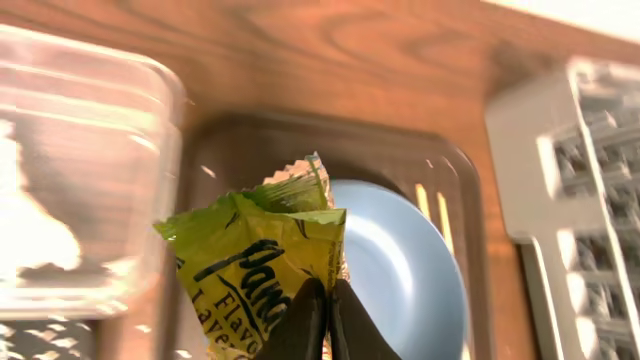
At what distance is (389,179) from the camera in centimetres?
32.8

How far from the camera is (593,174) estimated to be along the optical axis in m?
0.287

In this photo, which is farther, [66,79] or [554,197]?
[554,197]

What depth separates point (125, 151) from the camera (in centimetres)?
25.5

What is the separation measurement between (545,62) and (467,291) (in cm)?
35.2

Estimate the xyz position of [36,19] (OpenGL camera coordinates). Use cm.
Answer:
(-22.7, 12.8, -25.5)

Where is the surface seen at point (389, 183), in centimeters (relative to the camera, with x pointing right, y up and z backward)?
(6.8, -0.3, -32.7)

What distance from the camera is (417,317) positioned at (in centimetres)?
29.2

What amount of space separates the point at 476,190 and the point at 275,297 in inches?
12.42

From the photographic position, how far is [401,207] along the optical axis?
27.6 centimetres

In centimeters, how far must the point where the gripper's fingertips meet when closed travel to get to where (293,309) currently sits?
2.4

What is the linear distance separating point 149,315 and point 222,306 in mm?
175

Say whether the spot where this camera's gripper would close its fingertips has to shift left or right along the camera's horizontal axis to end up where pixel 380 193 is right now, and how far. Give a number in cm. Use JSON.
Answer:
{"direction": "right", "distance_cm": 4.9}

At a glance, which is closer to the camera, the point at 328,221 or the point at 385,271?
the point at 328,221

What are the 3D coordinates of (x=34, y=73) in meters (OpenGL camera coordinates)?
(-0.219, 0.082, -0.245)

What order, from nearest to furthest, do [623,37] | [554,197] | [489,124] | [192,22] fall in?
[192,22]
[554,197]
[489,124]
[623,37]

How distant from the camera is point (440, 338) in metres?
0.276

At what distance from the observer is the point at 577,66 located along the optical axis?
0.312m

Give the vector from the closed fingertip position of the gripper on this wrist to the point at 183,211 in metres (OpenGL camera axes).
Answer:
(-0.109, 0.009, -0.161)

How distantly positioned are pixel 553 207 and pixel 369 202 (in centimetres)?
19.5

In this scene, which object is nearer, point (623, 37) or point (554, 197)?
point (554, 197)

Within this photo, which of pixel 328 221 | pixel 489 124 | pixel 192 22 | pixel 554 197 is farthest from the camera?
pixel 489 124

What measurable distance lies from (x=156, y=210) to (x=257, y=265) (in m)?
0.188

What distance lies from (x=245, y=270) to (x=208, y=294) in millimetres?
18

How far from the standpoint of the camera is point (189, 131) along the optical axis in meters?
0.269

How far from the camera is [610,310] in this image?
28.1 cm

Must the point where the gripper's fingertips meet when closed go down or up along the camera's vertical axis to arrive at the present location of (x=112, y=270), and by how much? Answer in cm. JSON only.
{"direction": "down", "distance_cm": 3.2}
